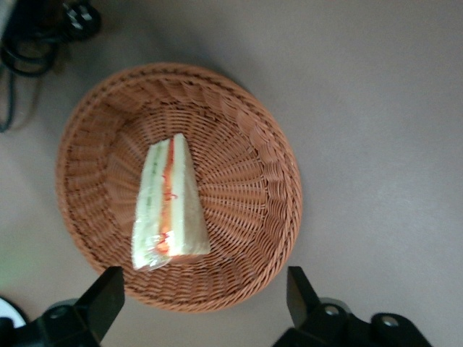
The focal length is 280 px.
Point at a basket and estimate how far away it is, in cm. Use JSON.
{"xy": [282, 166], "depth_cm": 27.8}
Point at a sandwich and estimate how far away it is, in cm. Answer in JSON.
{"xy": [171, 206], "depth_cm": 26.6}
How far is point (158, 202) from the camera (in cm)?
27.1
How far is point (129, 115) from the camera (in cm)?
34.1
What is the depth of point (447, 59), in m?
0.276
